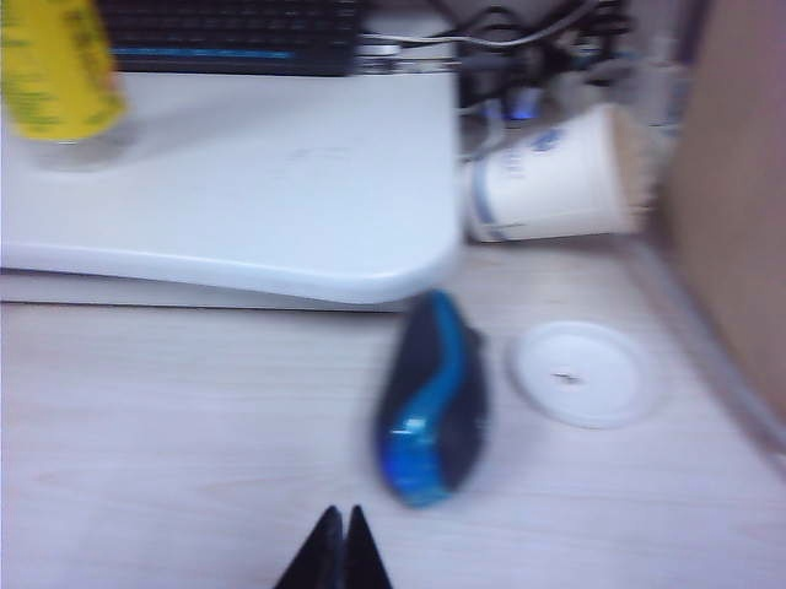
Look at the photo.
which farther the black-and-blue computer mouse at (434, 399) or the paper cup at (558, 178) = The paper cup.
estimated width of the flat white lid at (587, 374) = 70 mm.
